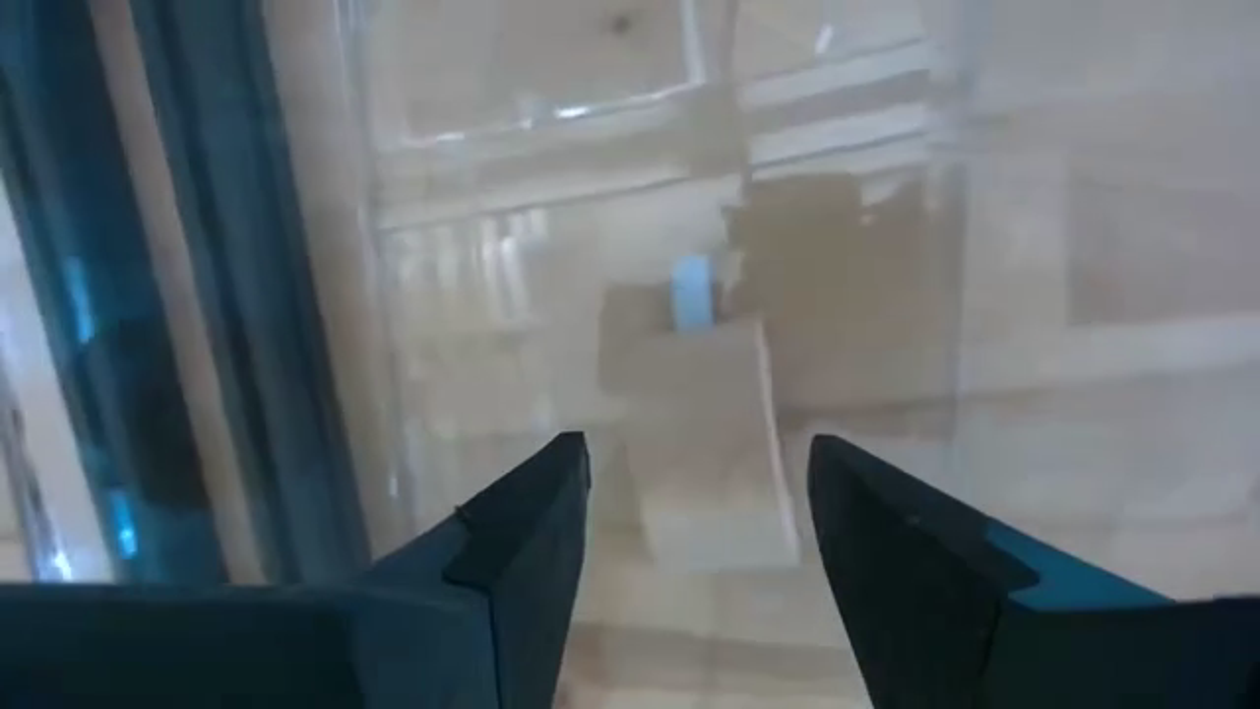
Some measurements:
Width across the tan block, please.
To grasp the tan block, the gripper must open about 38 mm.

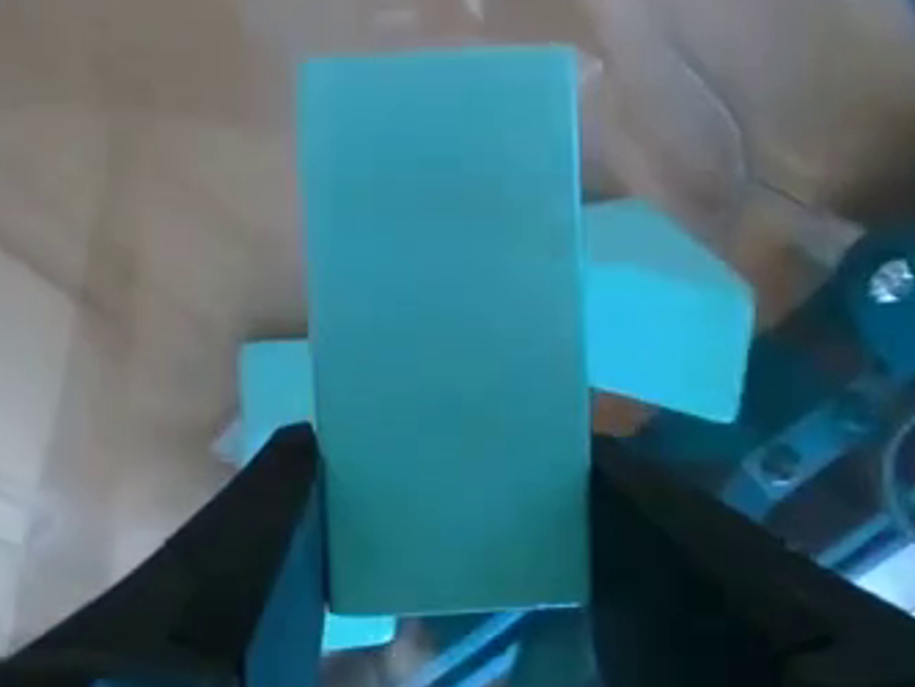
Width across the pale mint green block, please.
To grasp the pale mint green block, the gripper must open about 28 mm.

